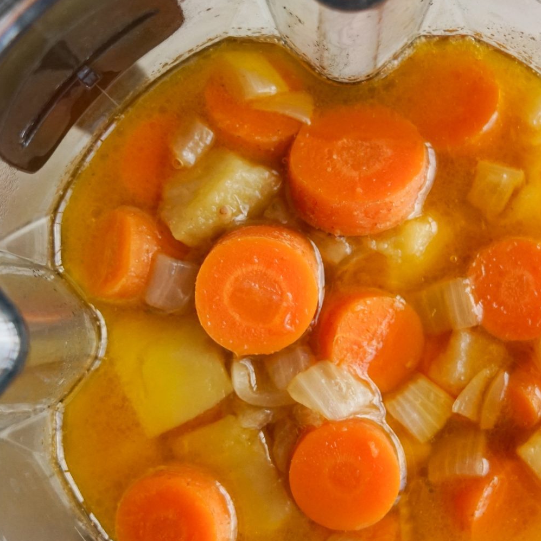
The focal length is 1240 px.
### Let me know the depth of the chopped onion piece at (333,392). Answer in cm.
22.4

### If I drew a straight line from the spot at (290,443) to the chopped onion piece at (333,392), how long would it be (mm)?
13

